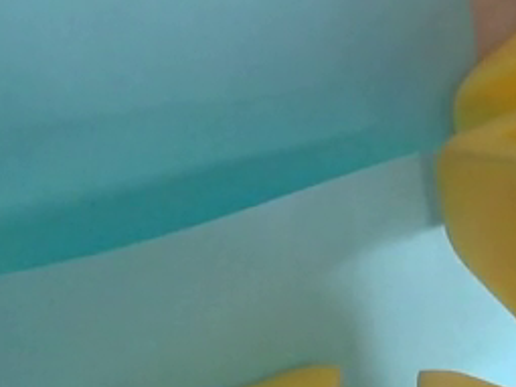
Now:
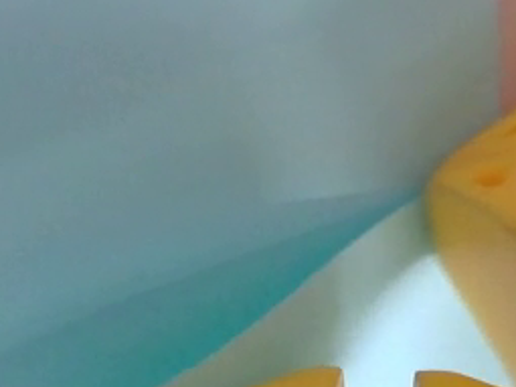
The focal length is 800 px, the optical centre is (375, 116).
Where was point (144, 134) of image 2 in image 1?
out of view
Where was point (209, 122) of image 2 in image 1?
out of view
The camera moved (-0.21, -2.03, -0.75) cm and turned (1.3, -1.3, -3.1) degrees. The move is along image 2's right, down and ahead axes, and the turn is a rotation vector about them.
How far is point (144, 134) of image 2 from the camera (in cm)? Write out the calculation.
Match in image 1: out of view, so can't triangulate
Depth ≈ 9.1 cm
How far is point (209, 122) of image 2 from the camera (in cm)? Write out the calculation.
Match in image 1: out of view, so can't triangulate
Depth ≈ 9.5 cm
